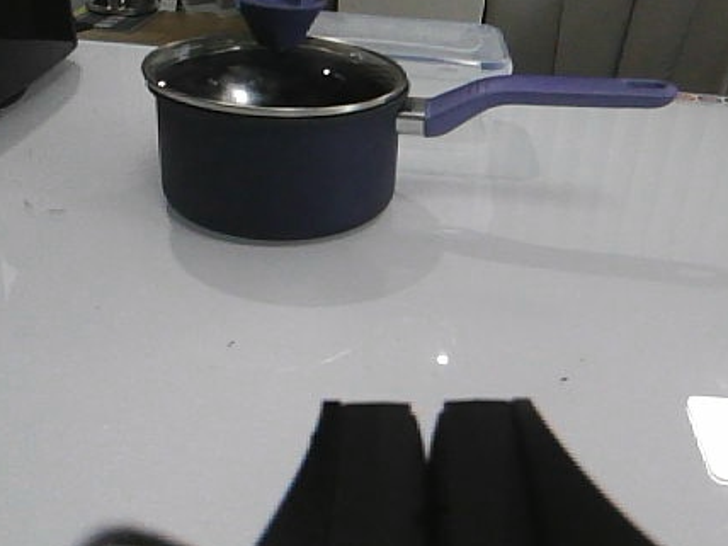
Query: Please identify which of pixel (526, 24) and pixel (233, 483) is nearest the camera.
Result: pixel (233, 483)
Query: Please identify which of pixel (677, 7) and pixel (543, 329) is nearest the camera.
Result: pixel (543, 329)
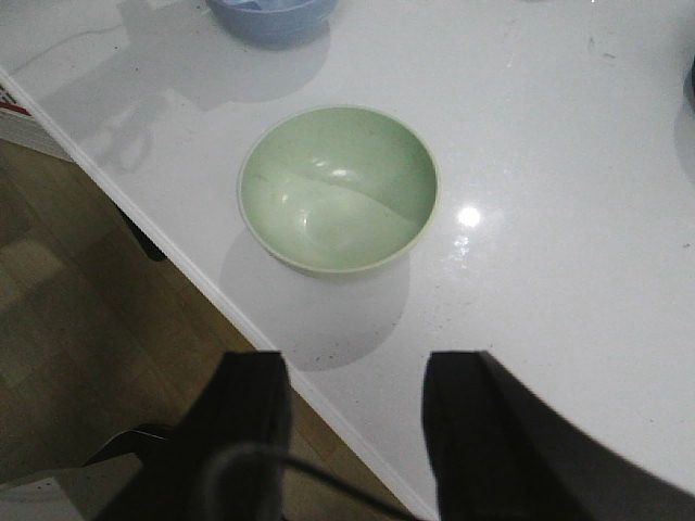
Query: Please identify which of pixel (555, 430) and pixel (269, 177) is nearest the camera.
Result: pixel (555, 430)
Query: Please identify which of pixel (579, 150) and pixel (328, 385) is nearest the camera.
Result: pixel (328, 385)
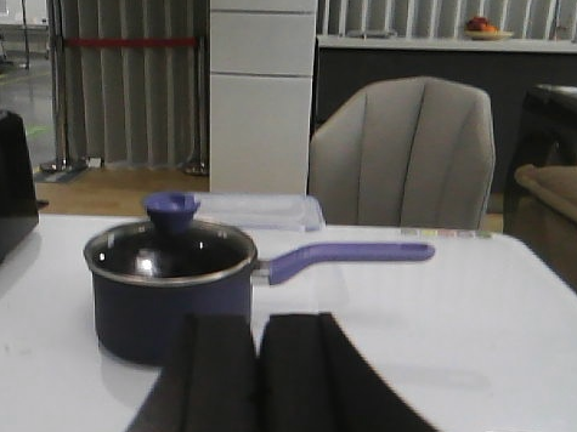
Query: Please identify which of pixel (112, 285) and pixel (85, 294) is nearest the camera.
Result: pixel (112, 285)
Query: Please identify which of pixel (41, 398) and pixel (389, 260) is nearest the camera.
Result: pixel (41, 398)
